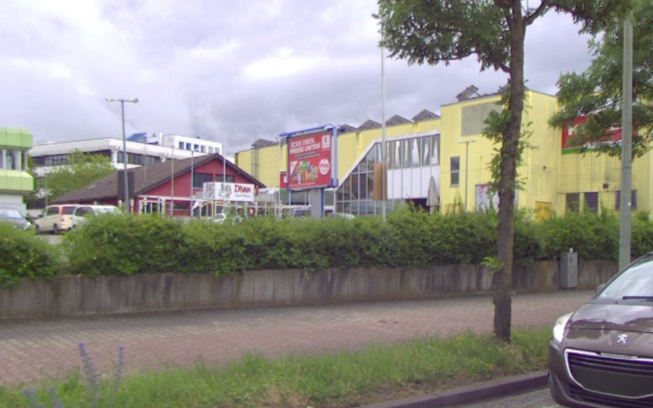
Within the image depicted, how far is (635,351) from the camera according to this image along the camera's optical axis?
5.59 metres

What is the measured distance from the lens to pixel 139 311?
461 inches

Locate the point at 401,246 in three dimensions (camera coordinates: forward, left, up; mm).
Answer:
(15852, -1752, -947)

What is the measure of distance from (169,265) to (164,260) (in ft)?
0.37

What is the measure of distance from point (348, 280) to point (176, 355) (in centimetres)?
711

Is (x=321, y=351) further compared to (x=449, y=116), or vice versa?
(x=449, y=116)

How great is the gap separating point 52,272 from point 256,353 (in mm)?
4273

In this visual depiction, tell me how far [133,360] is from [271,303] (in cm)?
588

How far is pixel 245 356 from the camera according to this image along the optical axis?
299 inches

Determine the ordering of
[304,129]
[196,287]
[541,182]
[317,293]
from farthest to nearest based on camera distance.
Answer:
[541,182], [304,129], [317,293], [196,287]

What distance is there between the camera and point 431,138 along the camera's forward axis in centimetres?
5536

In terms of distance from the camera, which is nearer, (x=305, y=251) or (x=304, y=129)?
(x=305, y=251)

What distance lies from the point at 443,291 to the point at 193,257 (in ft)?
23.0

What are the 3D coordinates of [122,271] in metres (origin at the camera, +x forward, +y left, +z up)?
(11.51, 3.44, -1.09)

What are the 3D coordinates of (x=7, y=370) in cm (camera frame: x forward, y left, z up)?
(697, 329, -165)

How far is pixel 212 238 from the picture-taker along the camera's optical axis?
12779 millimetres

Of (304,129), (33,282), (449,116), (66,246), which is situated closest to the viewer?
(33,282)

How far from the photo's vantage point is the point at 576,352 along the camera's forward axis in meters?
5.94

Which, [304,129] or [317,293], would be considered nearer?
[317,293]

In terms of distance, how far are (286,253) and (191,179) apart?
4168cm

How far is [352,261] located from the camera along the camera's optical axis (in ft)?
48.6

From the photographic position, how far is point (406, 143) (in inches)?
2269

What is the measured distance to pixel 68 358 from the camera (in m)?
7.65
